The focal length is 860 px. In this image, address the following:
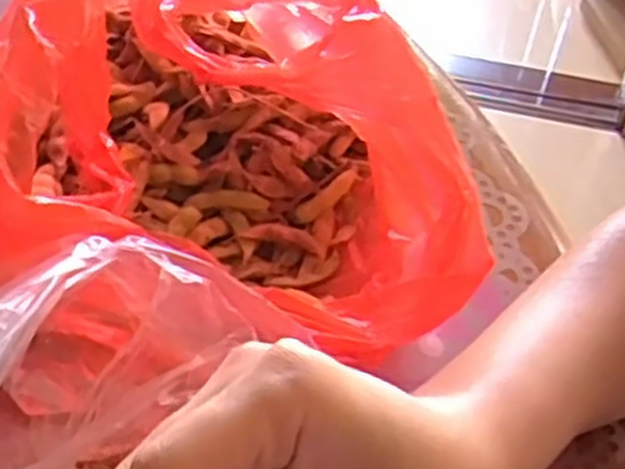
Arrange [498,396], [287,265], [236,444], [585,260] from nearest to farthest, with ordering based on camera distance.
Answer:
[236,444], [498,396], [585,260], [287,265]

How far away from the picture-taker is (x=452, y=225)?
371mm

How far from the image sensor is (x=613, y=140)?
1.606m

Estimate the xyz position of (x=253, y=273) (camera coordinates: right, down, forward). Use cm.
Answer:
(-2.7, 1.7, 38.3)

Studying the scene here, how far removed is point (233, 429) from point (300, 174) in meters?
0.221

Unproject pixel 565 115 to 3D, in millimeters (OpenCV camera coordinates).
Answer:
(479, -227, 1647)

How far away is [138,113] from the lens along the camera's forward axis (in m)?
0.416

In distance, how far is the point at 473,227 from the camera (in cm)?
36.8

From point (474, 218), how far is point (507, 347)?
93 mm

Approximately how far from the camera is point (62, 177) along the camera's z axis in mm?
375

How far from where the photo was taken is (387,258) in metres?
0.392

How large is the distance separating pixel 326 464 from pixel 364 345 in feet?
0.440

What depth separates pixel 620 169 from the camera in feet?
5.256

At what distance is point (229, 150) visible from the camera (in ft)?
1.344

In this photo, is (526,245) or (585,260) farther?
(526,245)

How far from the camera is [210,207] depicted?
0.398m

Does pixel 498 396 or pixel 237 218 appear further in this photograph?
pixel 237 218

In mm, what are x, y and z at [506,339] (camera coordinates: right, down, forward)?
(65, 35, 294)

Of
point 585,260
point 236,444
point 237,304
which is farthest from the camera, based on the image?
point 585,260

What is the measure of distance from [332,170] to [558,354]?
164mm

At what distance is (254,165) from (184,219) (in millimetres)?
43

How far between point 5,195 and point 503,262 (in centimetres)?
23.6
